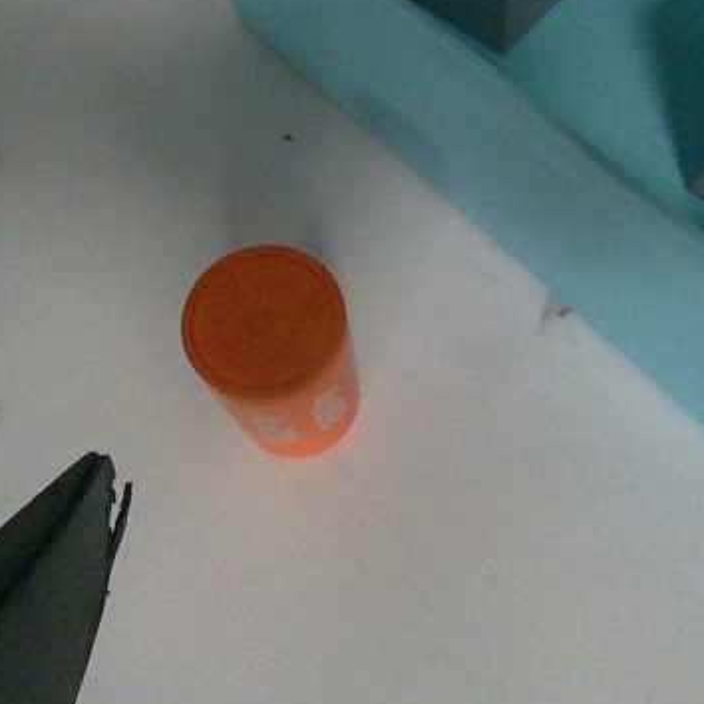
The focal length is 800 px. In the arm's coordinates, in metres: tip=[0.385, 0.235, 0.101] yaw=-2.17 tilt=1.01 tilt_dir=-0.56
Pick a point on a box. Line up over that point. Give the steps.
Box: at (561, 142)
Where the gripper would land: (388, 606)
Offset right in the picture ~ 0.045 m
Offset up in the picture ~ 0.100 m
Picture right, in the arm's axes = (cos(yaw), sin(yaw)) = (cos(-2.17), sin(-2.17)) = (-0.564, -0.826)
Picture up, in the arm's axes = (-sin(yaw), cos(yaw)) = (0.826, -0.564)
Move = offset right * picture right + offset up * picture up = 0.045 * (-0.564, -0.826) + 0.100 * (0.826, -0.564) = (0.057, -0.094) m
Target = tip + move = (0.385, 0.235) + (0.057, -0.094) = (0.442, 0.141) m
Length of the move = sqrt(0.057**2 + (-0.094)**2) = 0.110 m
Lined up before the move (within 0.02 m)? 0.110 >= 0.02, so no
